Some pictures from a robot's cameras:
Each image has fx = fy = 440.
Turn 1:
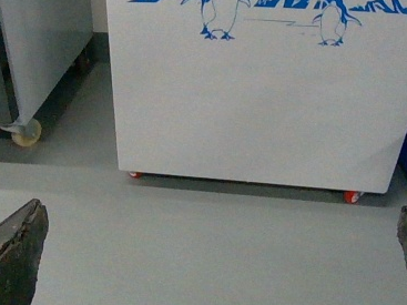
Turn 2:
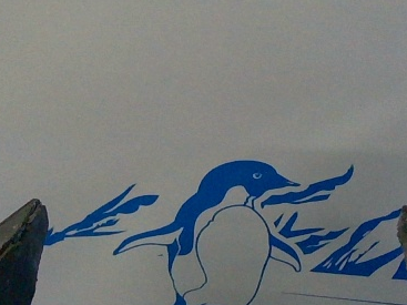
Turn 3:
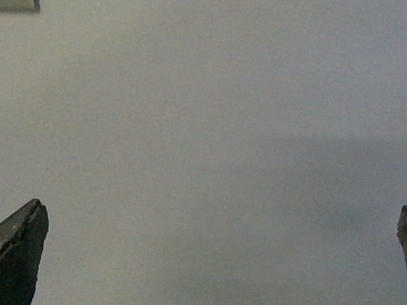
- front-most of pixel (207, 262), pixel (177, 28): Pixel (177, 28)
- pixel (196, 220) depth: 9.5 in
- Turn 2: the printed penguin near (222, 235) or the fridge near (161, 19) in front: The fridge
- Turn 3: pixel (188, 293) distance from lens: 10.9 in
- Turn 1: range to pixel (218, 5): 25.6 in
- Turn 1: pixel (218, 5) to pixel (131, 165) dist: 13.6 in
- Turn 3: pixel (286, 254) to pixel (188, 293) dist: 2.7 in
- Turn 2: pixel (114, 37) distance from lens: 7.5 in
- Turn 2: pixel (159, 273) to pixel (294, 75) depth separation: 2.9 in
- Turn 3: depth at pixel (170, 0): 7.2 in
